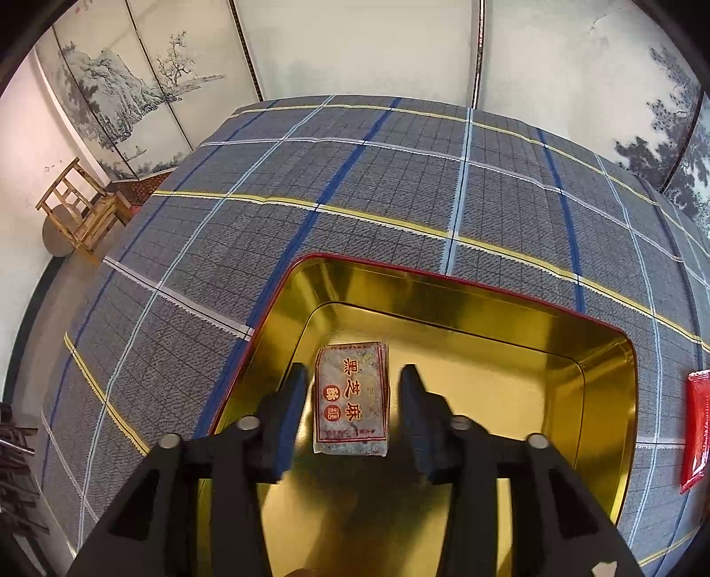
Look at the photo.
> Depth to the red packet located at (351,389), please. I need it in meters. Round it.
0.11 m
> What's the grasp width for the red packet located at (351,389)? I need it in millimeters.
32 mm
